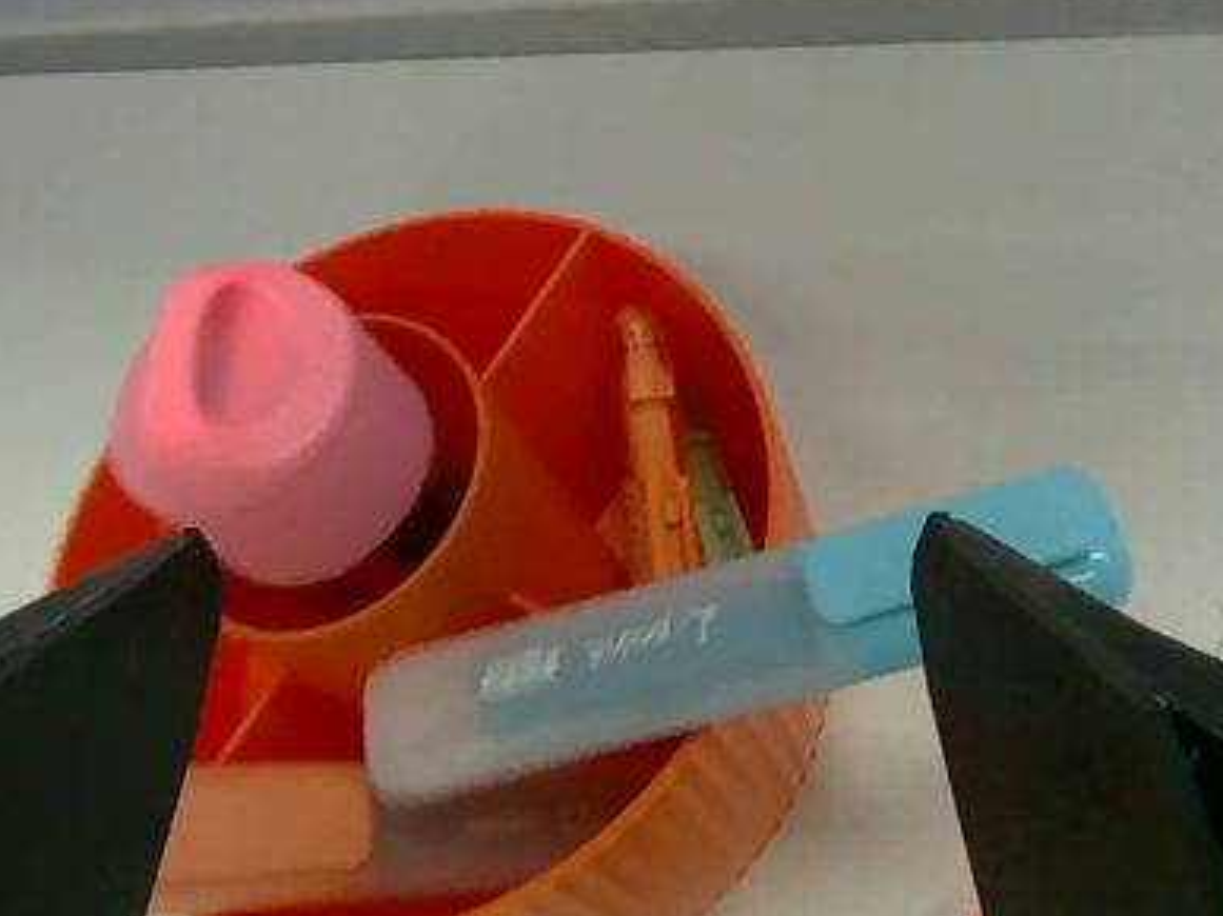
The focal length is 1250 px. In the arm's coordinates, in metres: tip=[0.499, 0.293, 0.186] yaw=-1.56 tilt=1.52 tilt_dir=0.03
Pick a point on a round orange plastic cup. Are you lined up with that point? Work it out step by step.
Round orange plastic cup: at (491, 304)
Going straight down, the gripper lands at: (676, 711)
Error right in the picture ≈ -0.048 m
Error up in the picture ≈ 0.115 m
Picture right, in the arm's axes = (cos(yaw), sin(yaw)) = (cos(-1.56), sin(-1.56)) = (0.011, -1.000)
Picture up, in the arm's axes = (-sin(yaw), cos(yaw)) = (1.000, 0.011)
Move = error right · picture right + error up · picture up = -0.048 · (0.011, -1.000) + 0.115 · (1.000, 0.011) = (0.114, 0.049) m
Goal = tip + move = (0.499, 0.293) + (0.114, 0.049) = (0.613, 0.342) m
Length of the move = √(0.114² + 0.049²) = 0.124 m
Lined up (within 0.02 m)? 0.124 ≥ 0.02, so no
